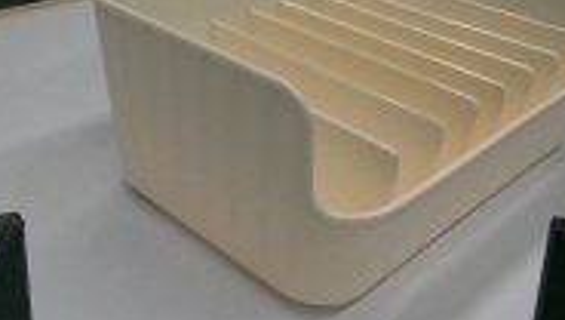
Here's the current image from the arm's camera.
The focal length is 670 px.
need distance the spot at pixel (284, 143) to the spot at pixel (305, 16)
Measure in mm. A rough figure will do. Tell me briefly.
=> It comes to 140 millimetres.
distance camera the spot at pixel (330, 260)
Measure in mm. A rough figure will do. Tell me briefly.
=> 229 millimetres, roughly.
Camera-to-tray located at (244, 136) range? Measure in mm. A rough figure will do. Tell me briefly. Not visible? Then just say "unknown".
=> I'd estimate 223 millimetres.
